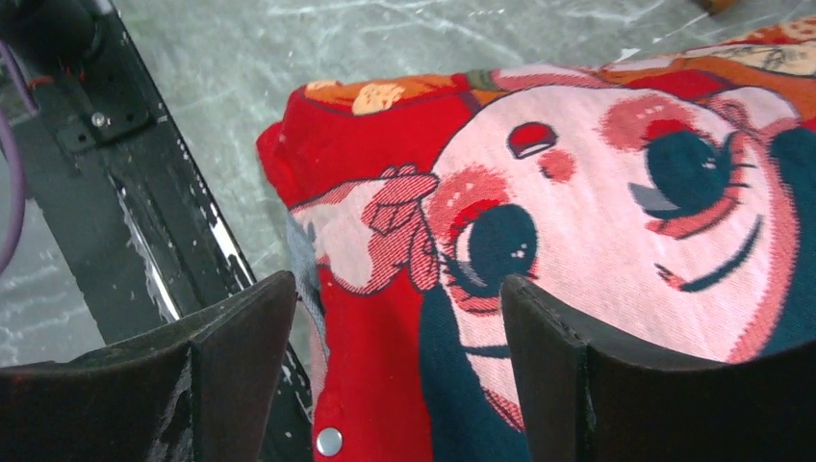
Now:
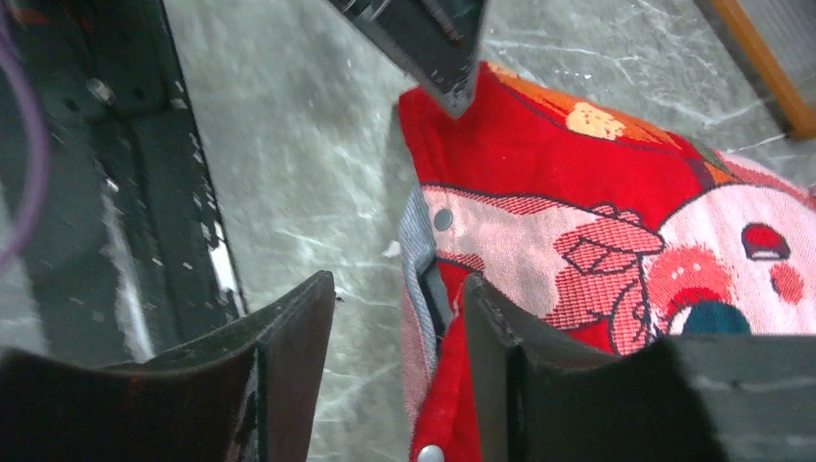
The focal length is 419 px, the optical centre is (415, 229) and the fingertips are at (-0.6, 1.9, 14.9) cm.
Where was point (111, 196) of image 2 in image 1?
[125, 201]
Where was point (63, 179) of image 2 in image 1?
[88, 196]
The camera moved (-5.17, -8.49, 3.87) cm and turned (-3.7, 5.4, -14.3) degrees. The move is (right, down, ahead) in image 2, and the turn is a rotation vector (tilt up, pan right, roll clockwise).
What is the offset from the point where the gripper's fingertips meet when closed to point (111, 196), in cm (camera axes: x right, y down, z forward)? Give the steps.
Match in image 1: (125, 201)
Lens distortion: small
With the camera's turn undone = (125, 201) rotated by (3.7, -5.4, 14.3) degrees = (80, 88)
Parallax in y = 88 - 196 = -108 px
Pixels from centre = 88 - 229 = -141 px
Depth = (focal length * move down - pixels from centre * move ahead) / parallax = (419 * (-8.49) - (-141) * 3.87) / (-108) = (-3557.31 - (-545.67)) / (-108) = -3011.64 / (-108) = 27.9 cm
Right of the camera: about -20.6 cm
Down from the camera: about -2.2 cm
From the fingertips = (right, down, depth) - fingertips = (-20.6, -2.2, 27.9) - (-0.6, 1.9, 14.9) = (-20.0, -4.1, 13.0) cm
Would closing now pinch that exact spot? no
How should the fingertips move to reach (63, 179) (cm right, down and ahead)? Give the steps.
Match in image 1: (88, 196)
Lens distortion: small
With the camera's turn undone = (88, 196) rotated by (3.7, -5.4, 14.3) degrees = (38, 72)
Parallax in y = 72 - 179 = -107 px
Pixels from centre = 72 - 229 = -157 px
Depth = (focal length * move down - pixels from centre * move ahead) / parallax = (419 * (-8.49) - (-157) * 3.87) / (-107) = (-3557.31 - (-607.59)) / (-107) = -2949.72 / (-107) = 27.6 cm
Right of the camera: about -23.6 cm
Down from the camera: about -3.3 cm
From the fingertips = (right, down, depth) - fingertips = (-23.6, -3.3, 27.6) - (-0.6, 1.9, 14.9) = (-23.0, -5.2, 12.7) cm
Would closing now pinch that exact spot? no
